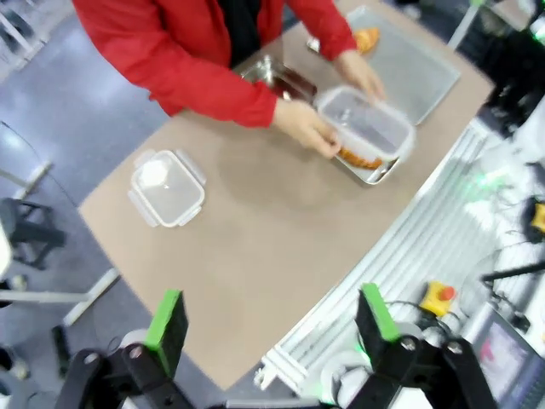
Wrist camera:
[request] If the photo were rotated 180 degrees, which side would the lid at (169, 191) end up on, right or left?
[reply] right
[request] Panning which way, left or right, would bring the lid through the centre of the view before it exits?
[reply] left
